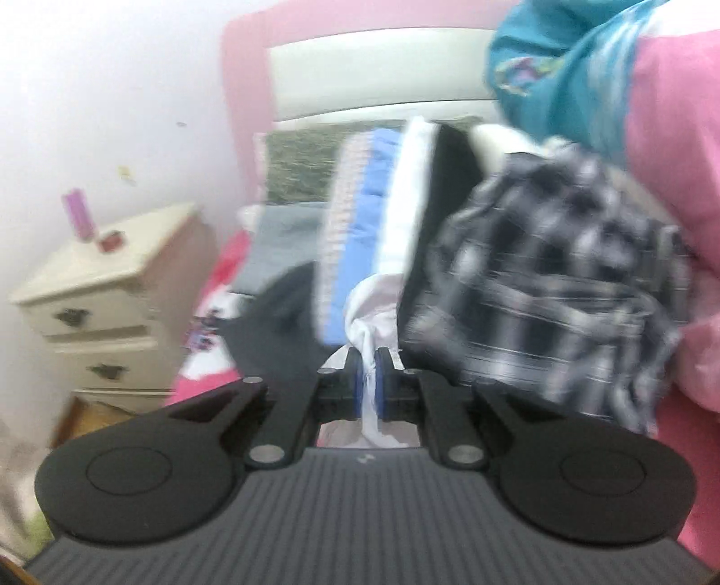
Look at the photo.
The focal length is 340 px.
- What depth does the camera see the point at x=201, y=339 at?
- 46cm or so.
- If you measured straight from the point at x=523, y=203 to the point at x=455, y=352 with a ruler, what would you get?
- Around 13cm.
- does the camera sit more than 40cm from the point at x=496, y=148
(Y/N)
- N.
